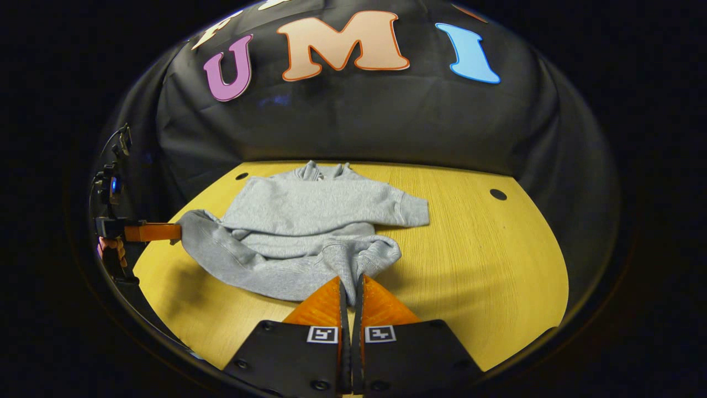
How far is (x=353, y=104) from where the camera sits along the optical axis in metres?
0.423

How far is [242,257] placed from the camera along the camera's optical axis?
0.672ft

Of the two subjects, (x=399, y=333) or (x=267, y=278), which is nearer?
(x=399, y=333)

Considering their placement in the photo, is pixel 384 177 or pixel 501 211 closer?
pixel 501 211

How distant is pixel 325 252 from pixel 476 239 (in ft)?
0.905

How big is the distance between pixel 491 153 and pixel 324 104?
0.540 meters

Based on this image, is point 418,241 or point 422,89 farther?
point 422,89

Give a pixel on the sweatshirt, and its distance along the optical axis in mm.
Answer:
(309, 226), 303 mm

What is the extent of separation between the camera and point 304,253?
0.259 metres

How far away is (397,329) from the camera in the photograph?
0.207 feet

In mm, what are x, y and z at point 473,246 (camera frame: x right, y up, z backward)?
(210, -87, -253)

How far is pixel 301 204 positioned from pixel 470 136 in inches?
19.94

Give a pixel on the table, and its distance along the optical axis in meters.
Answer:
(497, 265), 0.210 meters

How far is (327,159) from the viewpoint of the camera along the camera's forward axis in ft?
1.854

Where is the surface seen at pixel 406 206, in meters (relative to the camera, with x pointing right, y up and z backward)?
(0.103, -0.007, -0.338)

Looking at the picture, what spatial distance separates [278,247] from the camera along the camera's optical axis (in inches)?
10.56

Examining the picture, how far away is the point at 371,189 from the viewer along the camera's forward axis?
0.368 m

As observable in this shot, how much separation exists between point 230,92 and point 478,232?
33.05 inches

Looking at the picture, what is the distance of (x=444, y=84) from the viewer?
1.092 feet
